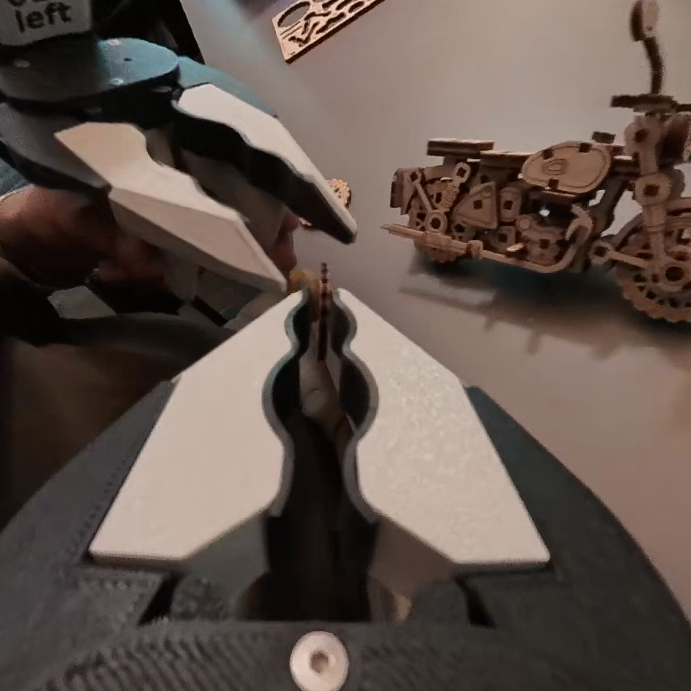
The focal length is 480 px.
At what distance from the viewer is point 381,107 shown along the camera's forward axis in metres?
0.293

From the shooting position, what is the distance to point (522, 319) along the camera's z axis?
0.610 feet

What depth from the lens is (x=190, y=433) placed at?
82 mm

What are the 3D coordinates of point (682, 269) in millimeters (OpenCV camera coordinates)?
(99, -23, 145)

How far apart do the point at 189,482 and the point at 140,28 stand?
1163 millimetres

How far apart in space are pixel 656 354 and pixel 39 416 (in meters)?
0.235

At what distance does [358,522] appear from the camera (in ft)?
0.243

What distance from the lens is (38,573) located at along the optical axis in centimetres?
6.1

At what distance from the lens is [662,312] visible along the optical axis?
0.157m

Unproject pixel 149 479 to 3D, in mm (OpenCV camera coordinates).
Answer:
(-31, 21, 74)

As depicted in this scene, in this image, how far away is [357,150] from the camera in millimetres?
281

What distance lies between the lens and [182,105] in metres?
0.182

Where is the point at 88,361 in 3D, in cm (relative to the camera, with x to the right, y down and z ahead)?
(-13.2, 0.8, 23.8)

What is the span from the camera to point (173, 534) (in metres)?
0.066
